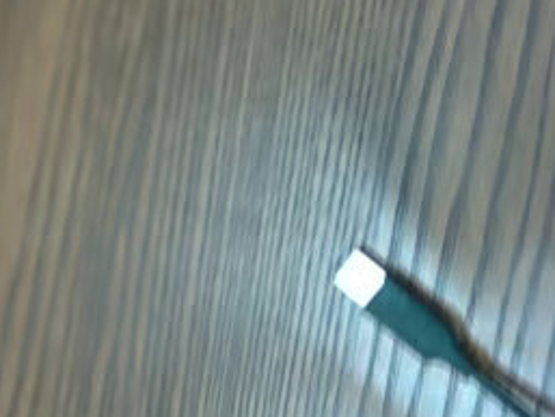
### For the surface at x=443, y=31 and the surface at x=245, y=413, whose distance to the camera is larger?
The surface at x=245, y=413.

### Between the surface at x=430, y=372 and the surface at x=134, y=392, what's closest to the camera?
The surface at x=430, y=372.

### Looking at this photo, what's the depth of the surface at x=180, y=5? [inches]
10 inches.

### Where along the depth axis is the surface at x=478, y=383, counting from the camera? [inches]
8 inches.

